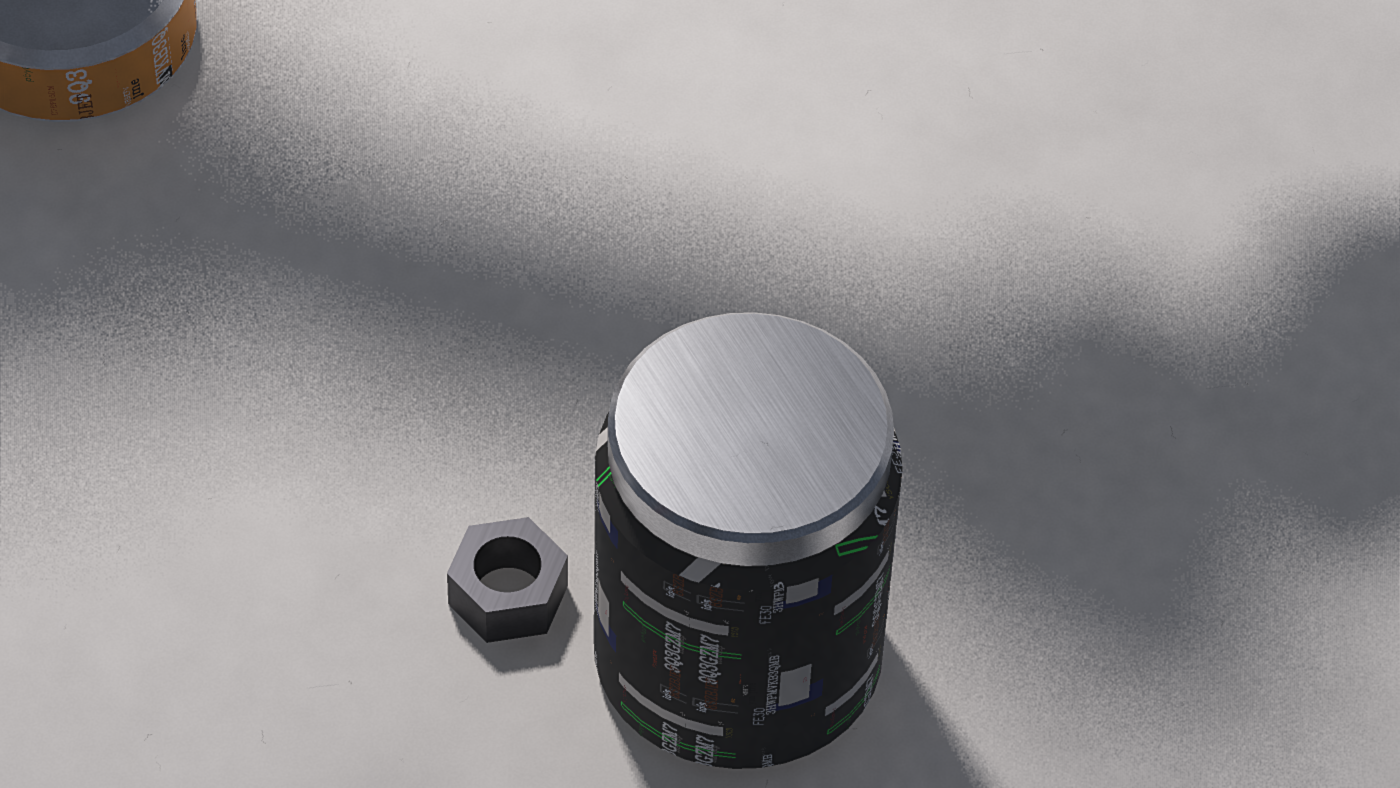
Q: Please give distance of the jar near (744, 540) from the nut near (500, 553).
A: About 0.15 metres.
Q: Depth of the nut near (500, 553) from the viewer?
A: About 1.32 metres.
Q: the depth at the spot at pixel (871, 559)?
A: About 1.22 metres.
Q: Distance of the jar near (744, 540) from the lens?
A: About 1.19 metres.
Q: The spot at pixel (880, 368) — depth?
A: About 1.37 metres.
